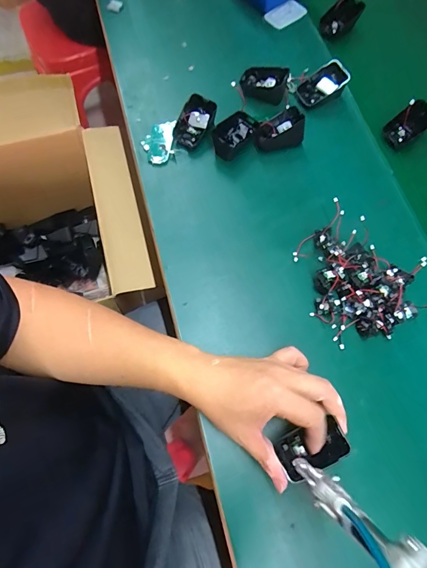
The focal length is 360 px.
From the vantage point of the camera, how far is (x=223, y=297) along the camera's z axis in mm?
457

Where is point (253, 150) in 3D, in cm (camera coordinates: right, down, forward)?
(5.7, -19.3, 52.0)

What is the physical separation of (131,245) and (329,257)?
41.4 cm

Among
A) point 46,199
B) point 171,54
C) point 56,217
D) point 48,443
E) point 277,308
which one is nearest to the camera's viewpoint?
point 48,443

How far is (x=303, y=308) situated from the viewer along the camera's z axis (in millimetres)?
453

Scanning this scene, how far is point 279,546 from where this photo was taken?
15.10 inches

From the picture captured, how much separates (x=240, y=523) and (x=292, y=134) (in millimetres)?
480

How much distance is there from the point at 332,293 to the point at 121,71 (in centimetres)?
46.5

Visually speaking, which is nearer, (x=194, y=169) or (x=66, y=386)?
(x=66, y=386)

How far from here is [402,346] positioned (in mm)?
433

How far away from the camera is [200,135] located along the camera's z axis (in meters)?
0.520

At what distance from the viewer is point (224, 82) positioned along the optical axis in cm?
57.9

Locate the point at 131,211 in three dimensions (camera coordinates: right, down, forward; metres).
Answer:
(-0.172, -0.152, 0.748)

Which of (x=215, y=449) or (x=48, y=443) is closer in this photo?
(x=48, y=443)

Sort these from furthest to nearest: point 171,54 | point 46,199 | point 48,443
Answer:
1. point 46,199
2. point 171,54
3. point 48,443

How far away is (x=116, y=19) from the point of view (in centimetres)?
59.3

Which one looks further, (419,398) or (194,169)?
(194,169)

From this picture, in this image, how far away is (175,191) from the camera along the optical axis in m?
0.507

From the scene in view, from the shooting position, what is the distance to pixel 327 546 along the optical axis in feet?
1.229

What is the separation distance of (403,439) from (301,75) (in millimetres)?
524

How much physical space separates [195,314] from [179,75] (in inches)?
15.24

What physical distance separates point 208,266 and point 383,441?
0.279 meters

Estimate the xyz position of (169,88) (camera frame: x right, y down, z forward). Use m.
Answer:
(-0.068, -0.307, 0.556)
